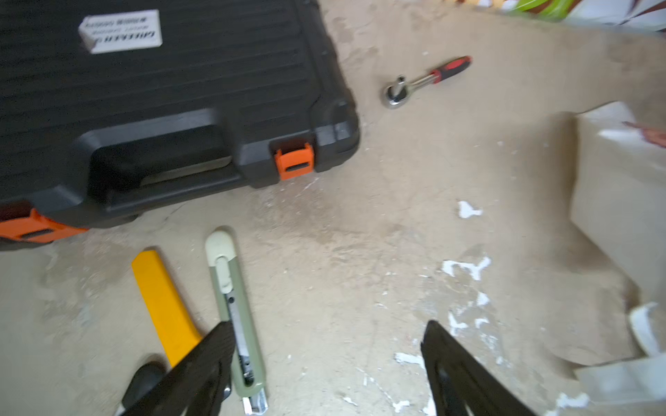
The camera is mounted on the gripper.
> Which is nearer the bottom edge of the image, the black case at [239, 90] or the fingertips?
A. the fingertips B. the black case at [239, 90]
A
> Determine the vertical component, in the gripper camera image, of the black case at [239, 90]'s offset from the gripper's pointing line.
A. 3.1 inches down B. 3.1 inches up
B
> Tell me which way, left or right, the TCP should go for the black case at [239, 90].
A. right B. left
B
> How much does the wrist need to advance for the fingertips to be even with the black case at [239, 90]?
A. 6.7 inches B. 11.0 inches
A
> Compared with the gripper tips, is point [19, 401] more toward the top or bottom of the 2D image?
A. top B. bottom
B
